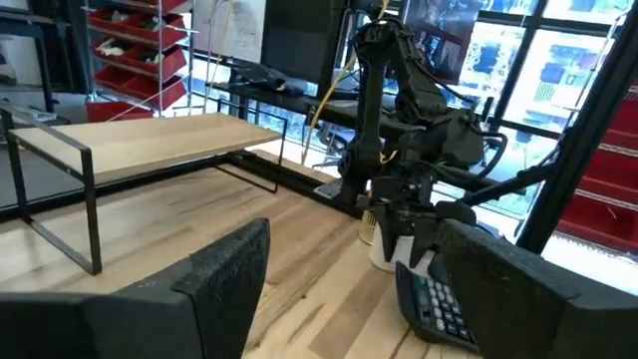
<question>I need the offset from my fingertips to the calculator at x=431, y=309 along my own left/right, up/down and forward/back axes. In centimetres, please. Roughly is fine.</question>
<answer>14 centimeters to the right, 27 centimeters down, 27 centimeters forward.</answer>
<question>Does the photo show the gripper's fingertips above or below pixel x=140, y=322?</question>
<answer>Above.</answer>
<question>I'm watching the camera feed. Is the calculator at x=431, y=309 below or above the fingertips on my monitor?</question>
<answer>Below.</answer>
